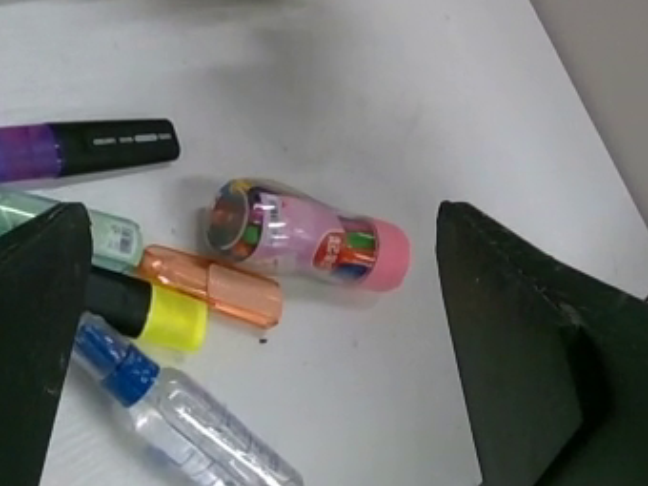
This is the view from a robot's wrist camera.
I need the approach-axis distance from the fingertips to the purple marker located at x=46, y=149. Use millimetres. Tell me briefly.
=> Around 130 mm forward.
what sideways move puts the gripper in line with the purple marker located at x=46, y=149? Use millimetres. Answer in a sentence.
=> That's 105 mm left.
